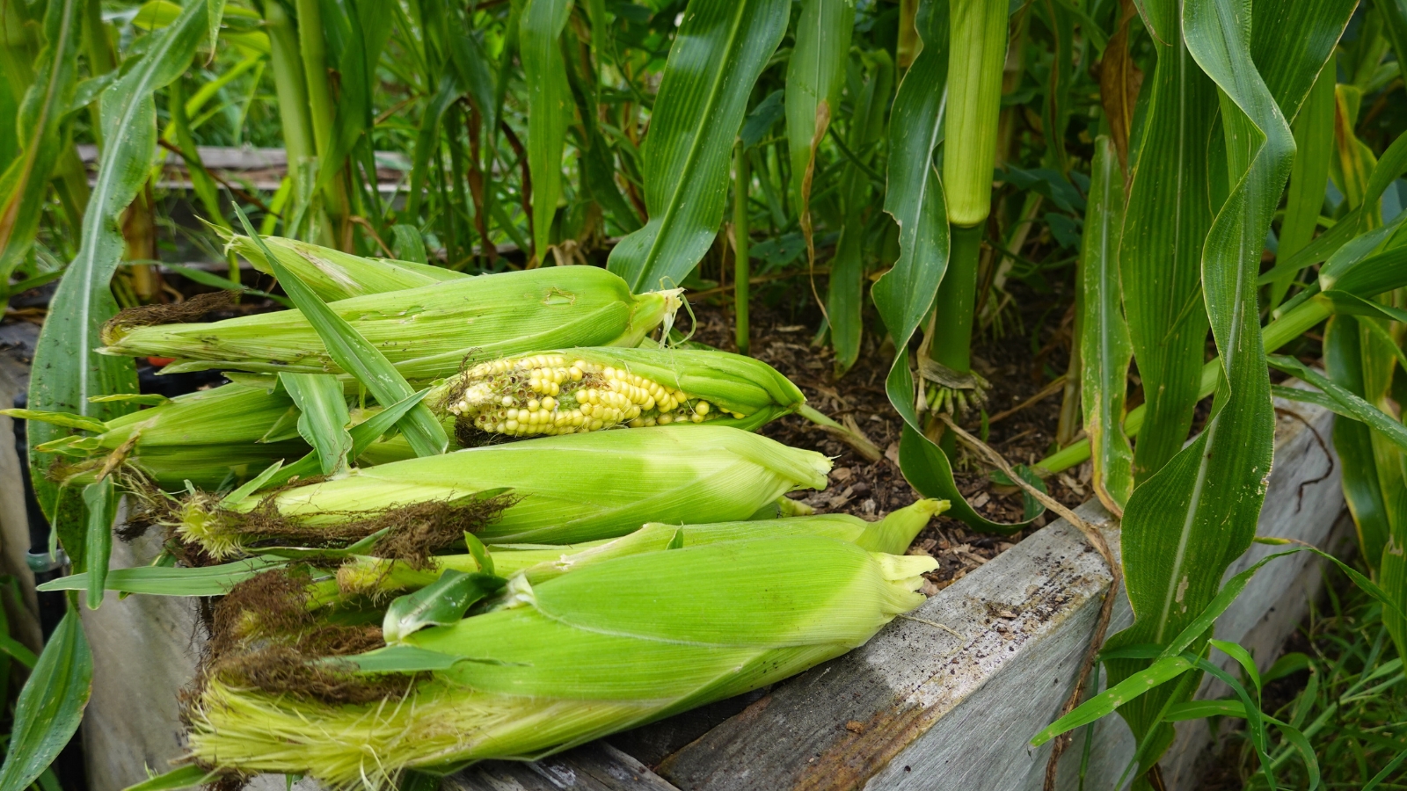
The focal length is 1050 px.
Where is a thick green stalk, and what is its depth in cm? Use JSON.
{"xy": [739, 245], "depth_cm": 69.5}
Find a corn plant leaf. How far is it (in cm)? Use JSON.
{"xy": [1104, 332], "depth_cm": 54.3}
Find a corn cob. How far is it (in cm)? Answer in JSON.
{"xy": [573, 664], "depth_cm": 34.2}
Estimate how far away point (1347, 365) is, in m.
0.61
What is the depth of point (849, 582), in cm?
39.8
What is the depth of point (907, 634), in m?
0.43
